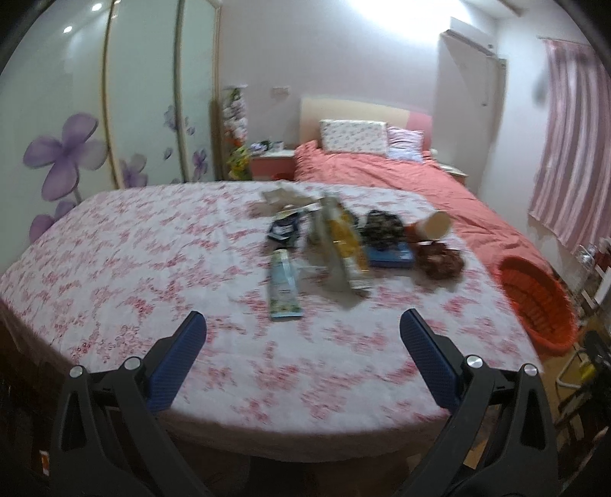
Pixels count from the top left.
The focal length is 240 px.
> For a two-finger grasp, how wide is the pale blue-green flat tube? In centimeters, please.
3.4
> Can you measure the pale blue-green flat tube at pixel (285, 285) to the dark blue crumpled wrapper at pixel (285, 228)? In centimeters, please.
12.1
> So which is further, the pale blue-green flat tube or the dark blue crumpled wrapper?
dark blue crumpled wrapper
